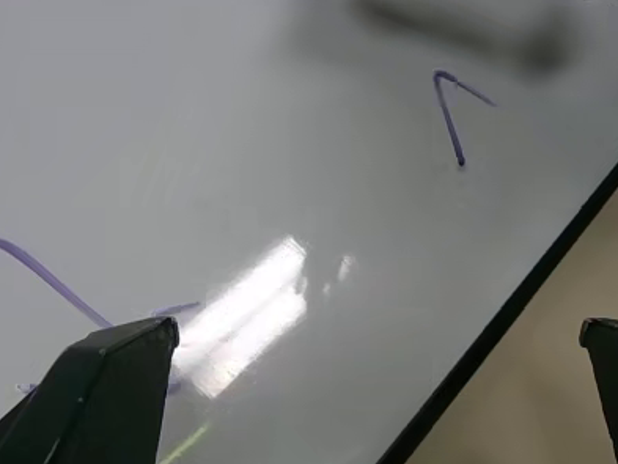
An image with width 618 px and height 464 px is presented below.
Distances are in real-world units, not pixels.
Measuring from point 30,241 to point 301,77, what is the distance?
82mm

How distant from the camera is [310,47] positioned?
0.18m

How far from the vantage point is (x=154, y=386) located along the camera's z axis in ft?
0.30

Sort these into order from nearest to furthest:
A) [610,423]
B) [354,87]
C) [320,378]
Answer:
[610,423] → [320,378] → [354,87]

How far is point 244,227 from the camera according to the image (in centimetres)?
14.8

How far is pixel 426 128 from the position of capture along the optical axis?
17.3cm

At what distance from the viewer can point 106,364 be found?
0.243 feet

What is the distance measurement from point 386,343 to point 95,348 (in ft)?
0.25

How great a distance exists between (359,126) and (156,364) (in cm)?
9.7

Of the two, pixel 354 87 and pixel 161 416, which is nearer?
pixel 161 416

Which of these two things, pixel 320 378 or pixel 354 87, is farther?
pixel 354 87

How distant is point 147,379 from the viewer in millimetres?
87

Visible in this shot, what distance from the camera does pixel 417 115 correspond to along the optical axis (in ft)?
0.57

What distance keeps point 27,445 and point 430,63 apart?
0.503ft

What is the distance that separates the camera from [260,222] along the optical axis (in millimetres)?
150

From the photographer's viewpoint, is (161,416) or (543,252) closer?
(161,416)

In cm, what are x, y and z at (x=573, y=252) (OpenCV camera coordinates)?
(7.0, 0.6, 16.1)

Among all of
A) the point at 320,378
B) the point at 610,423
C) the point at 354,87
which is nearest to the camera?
the point at 610,423

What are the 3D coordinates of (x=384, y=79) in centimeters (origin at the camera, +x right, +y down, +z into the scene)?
(2.1, -4.3, 17.8)

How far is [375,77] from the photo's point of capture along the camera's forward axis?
177 mm

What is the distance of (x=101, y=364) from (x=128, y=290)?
64mm

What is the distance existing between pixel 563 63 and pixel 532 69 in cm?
1.2

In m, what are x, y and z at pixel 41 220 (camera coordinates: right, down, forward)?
(-0.060, -0.002, 0.140)
